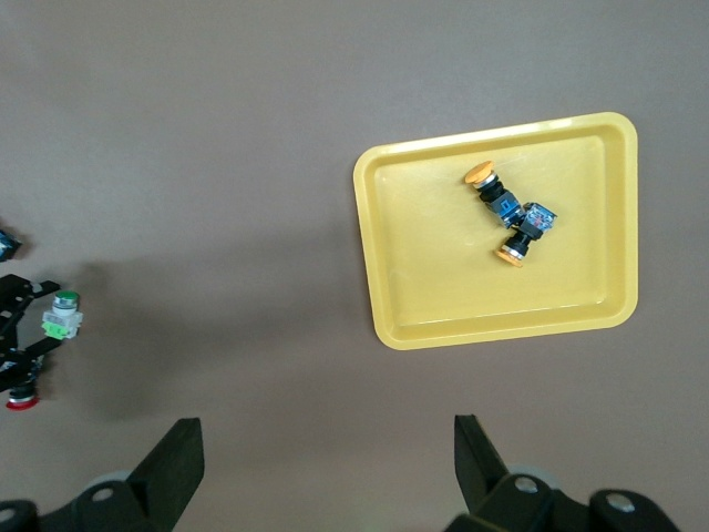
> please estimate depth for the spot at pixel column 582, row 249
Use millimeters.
549 millimeters
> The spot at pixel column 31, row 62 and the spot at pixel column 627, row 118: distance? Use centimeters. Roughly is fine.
74 centimeters
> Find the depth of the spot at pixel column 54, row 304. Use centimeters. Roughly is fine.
59 centimeters
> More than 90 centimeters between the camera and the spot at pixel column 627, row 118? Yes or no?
no
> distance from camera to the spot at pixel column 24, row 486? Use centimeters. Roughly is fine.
69 centimeters
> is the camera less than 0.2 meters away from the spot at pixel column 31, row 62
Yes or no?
no
